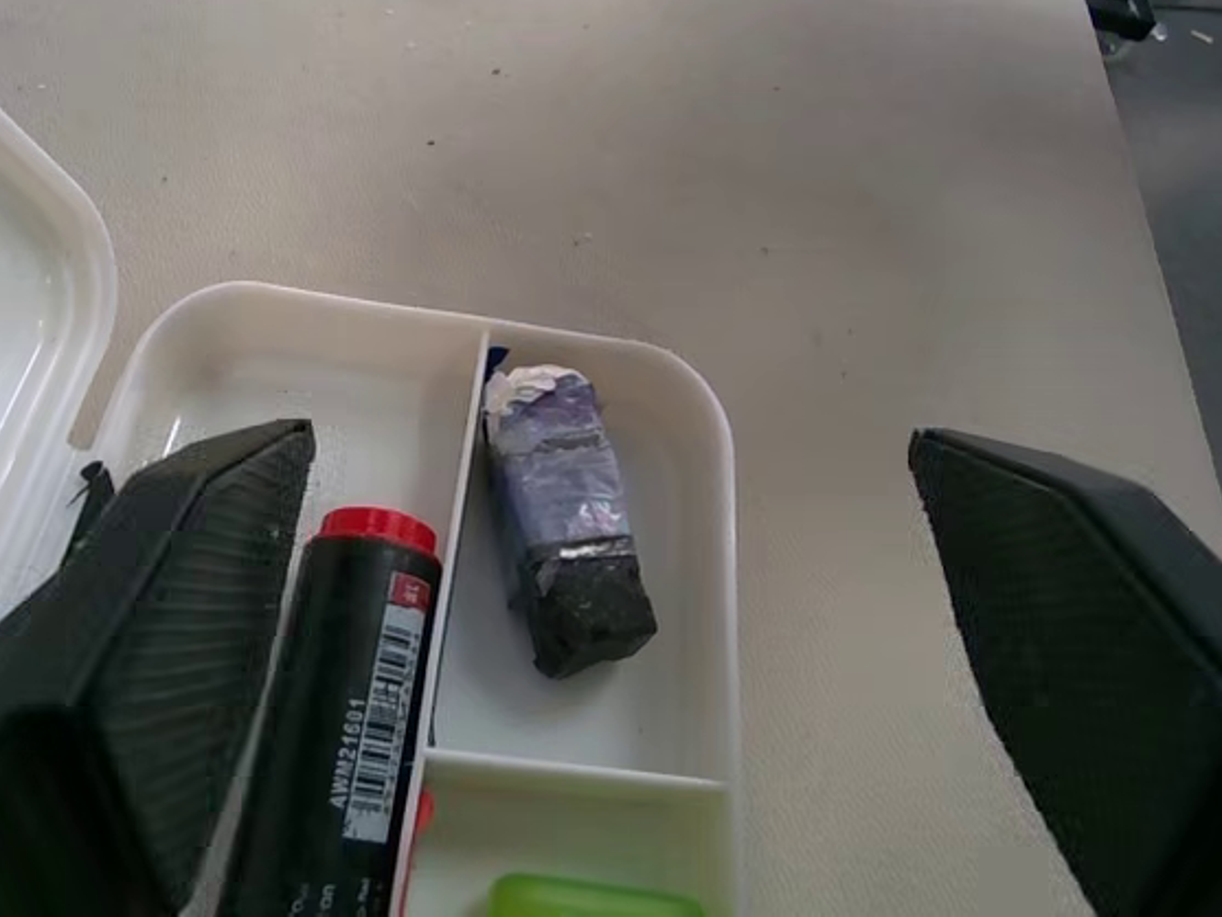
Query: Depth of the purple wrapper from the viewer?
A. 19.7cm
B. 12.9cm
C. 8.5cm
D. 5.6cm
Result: B
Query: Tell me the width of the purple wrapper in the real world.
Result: 2.0cm
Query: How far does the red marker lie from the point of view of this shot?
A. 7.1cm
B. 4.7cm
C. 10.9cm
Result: C
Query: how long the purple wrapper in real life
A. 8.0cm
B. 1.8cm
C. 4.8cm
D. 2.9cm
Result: C
